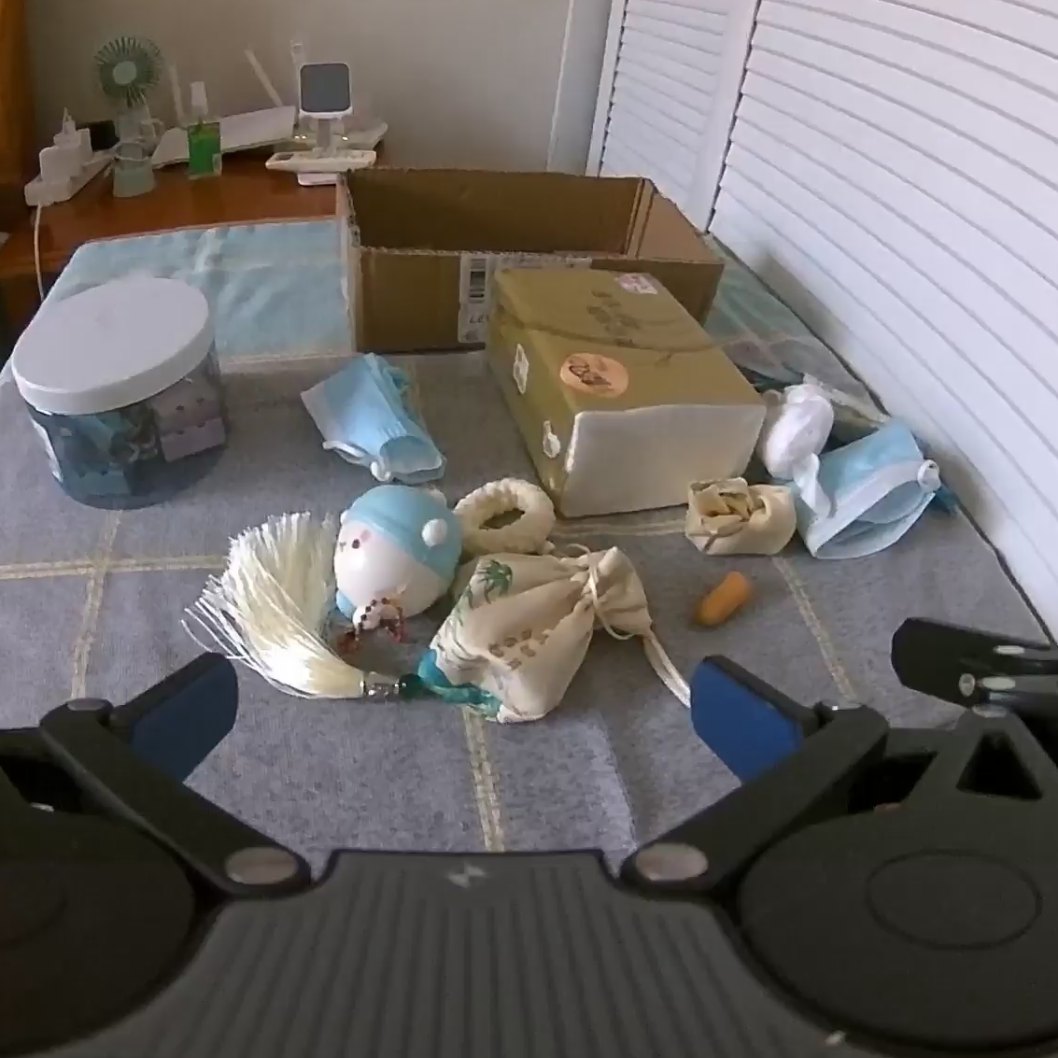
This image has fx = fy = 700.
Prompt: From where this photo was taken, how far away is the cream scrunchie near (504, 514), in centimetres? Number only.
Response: 30.6

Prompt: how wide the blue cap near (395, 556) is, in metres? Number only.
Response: 0.045

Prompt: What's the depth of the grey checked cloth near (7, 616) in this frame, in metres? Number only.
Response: 0.246

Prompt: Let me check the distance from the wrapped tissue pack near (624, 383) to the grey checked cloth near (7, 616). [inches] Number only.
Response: 11.1

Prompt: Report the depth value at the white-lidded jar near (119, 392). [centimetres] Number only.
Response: 25.7

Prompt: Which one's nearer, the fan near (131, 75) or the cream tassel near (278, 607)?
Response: cream tassel

